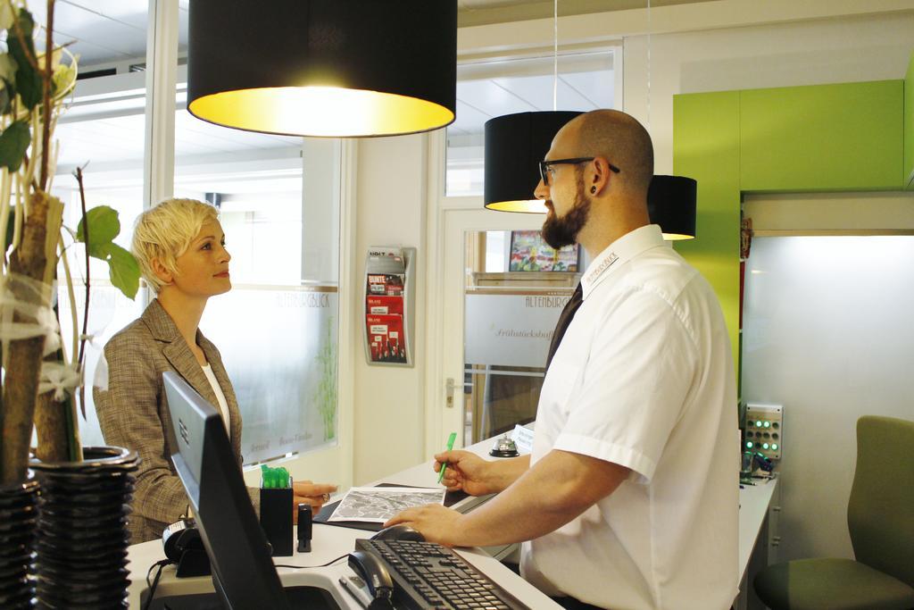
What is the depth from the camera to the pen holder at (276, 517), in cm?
164.1
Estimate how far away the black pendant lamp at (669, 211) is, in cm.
357.2
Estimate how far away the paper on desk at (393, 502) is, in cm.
210.7
